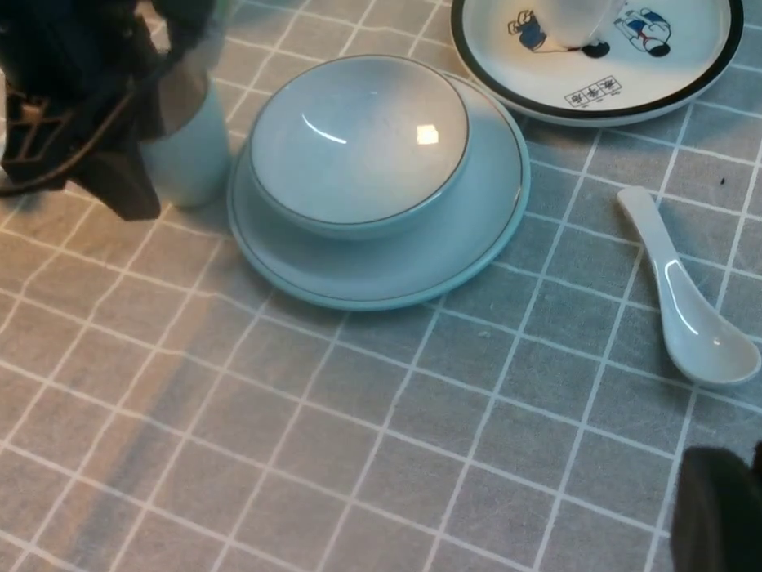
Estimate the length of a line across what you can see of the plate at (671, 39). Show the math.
True span ≈ 16.6 cm
Edges: (464, 63), (728, 63)
Apparent span = 728 - 464 = 264 px
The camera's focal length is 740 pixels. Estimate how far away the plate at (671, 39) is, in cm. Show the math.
Depth = focal length · true span / apparent span = 740 · 16.6 / 264 = 46.5 cm
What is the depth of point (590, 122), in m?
0.453
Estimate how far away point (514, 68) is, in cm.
49.6
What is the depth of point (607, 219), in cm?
44.2
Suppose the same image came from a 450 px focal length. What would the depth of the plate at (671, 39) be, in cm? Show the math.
Depth = focal length · true span / apparent span = 450 · 16.6 / 264 = 28.3 cm
